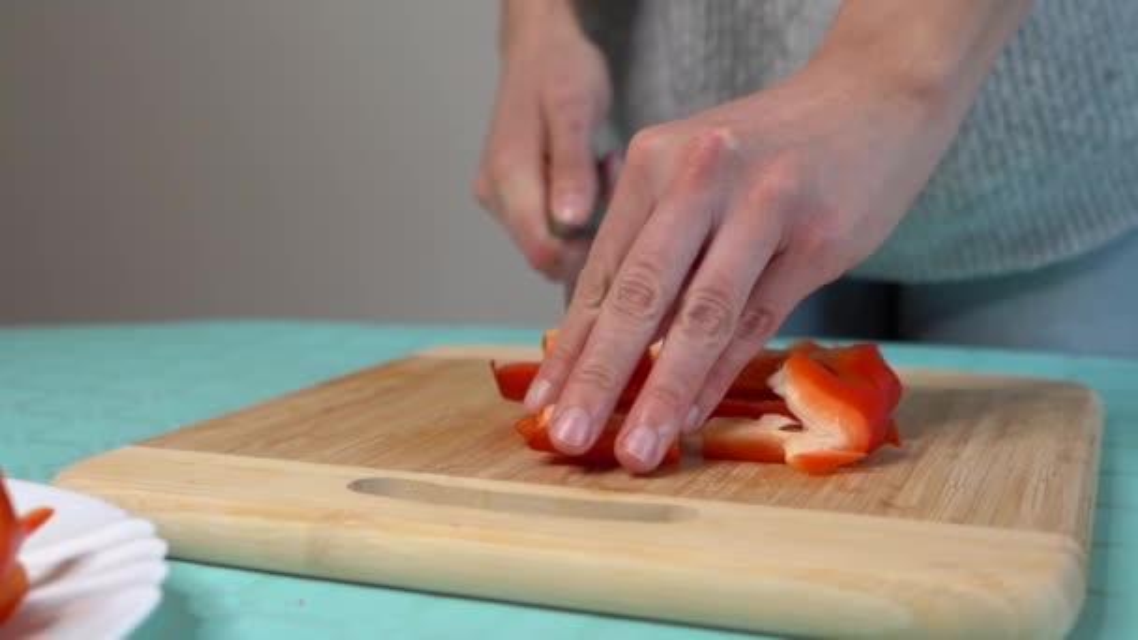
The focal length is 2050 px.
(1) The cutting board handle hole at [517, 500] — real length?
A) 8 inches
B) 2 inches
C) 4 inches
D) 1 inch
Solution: C
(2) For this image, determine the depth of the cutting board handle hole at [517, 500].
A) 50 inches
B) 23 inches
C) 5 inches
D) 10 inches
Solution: B
